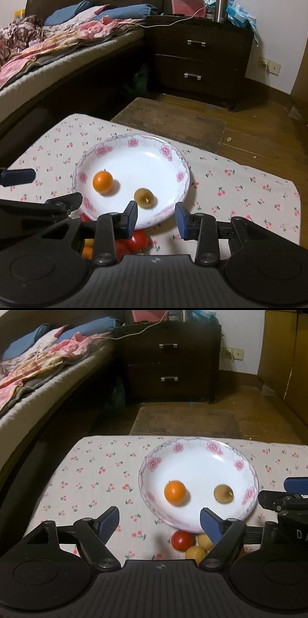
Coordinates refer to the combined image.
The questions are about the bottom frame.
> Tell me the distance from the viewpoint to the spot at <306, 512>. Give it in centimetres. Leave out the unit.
7.7
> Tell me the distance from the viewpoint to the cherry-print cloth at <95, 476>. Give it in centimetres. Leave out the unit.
31.6
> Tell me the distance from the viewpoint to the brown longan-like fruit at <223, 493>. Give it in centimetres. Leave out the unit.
23.8
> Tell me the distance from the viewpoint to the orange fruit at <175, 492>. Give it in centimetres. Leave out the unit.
24.3
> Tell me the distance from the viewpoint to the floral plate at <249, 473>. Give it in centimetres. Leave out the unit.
25.8
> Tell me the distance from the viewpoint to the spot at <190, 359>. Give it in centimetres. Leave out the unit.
82.2
